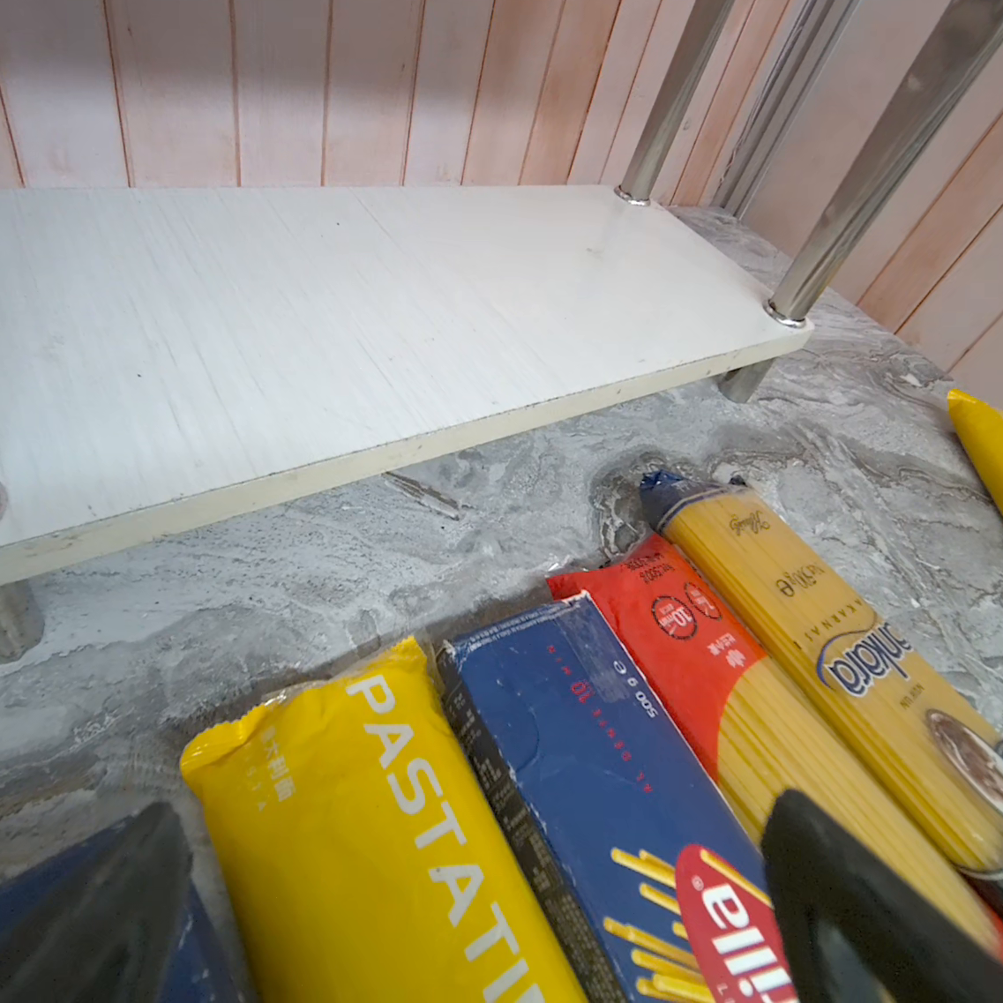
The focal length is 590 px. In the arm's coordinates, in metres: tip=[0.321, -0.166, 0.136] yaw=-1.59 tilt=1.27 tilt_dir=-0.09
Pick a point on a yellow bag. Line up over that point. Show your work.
Yellow bag: pixel (381, 894)
Going straight down, the gripper lands at: (392, 953)
Offset right in the image: about -0.004 m
Offset up in the image: about 0.012 m
Image right, in the arm's axes = (cos(yaw), sin(yaw)) = (cos(-1.59), sin(-1.59)) = (-0.019, -1.000)
Image up, in the arm's axes = (-sin(yaw), cos(yaw)) = (1.000, -0.019)
Move = offset right * image right + offset up * image up = -0.004 * (-0.019, -1.000) + 0.012 * (1.000, -0.019) = (0.012, 0.004) m
Target = tip + move = (0.321, -0.166) + (0.012, 0.004) = (0.333, -0.162) m
Length of the move = sqrt(0.012^2 + 0.004^2) = 0.013 m
Lined up to begin with (within 0.02 m)? 0.013 < 0.02, so yes
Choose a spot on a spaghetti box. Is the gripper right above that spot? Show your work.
Spaghetti box: pixel (634, 850)
Going straight down, the gripper lands at: (392, 953)
Offset right in the image: about 0.072 m
Offset up in the image: about 0.024 m
Image right, in the arm's axes = (cos(yaw), sin(yaw)) = (cos(-1.59), sin(-1.59)) = (-0.019, -1.000)
Image up, in the arm's axes = (-sin(yaw), cos(yaw)) = (1.000, -0.019)
Move = offset right * image right + offset up * image up = 0.072 * (-0.019, -1.000) + 0.024 * (1.000, -0.019) = (0.023, -0.072) m
Target = tip + move = (0.321, -0.166) + (0.023, -0.072) = (0.344, -0.238) m
Length of the move = sqrt(0.023^2 + (-0.072)^2) = 0.076 m
Lined up (within 0.02 m)? 0.076 >= 0.02, so no
